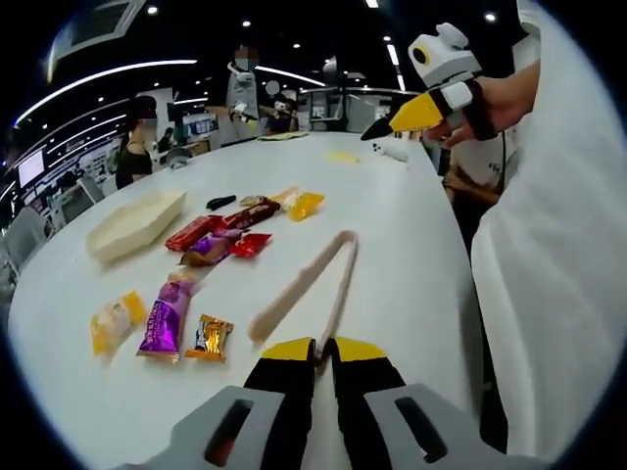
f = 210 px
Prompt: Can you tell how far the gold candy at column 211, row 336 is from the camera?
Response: 112 millimeters

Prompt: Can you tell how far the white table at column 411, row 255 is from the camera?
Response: 197 millimeters

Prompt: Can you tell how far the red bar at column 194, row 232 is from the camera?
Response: 220 millimeters

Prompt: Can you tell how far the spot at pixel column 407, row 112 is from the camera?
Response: 129 millimeters

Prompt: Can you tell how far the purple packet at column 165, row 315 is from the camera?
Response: 111 millimeters

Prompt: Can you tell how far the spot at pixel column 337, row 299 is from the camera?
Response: 153 millimeters

